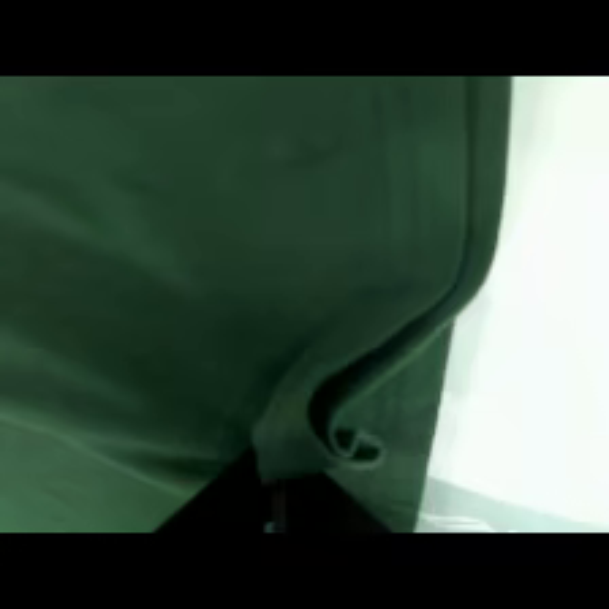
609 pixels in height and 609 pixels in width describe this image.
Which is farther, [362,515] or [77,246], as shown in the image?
[77,246]

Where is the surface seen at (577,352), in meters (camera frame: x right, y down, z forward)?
(0.099, 0.004, 0.198)

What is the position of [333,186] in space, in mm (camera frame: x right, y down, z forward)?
(20, -45, 183)

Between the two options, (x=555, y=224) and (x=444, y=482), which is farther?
(x=444, y=482)

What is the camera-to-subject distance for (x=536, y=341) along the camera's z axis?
0.660 feet

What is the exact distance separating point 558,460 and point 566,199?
97mm

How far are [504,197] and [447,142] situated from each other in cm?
2.4

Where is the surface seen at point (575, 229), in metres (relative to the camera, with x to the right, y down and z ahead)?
(0.089, -0.031, 0.179)

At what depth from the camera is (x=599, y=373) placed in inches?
7.82

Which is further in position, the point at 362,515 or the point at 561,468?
the point at 561,468

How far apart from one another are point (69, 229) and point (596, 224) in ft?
0.528

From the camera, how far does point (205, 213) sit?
0.195 metres

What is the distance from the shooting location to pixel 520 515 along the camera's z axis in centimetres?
24.2

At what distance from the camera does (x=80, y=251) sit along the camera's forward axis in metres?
0.210

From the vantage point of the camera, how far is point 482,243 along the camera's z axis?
0.612ft

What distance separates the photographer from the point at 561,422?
0.701 ft

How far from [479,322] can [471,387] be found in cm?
2.7

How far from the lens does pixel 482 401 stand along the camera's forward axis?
0.221 m

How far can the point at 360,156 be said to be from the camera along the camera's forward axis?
178mm

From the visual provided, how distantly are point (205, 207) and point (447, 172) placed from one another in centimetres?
7.3

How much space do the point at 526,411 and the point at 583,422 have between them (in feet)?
0.058
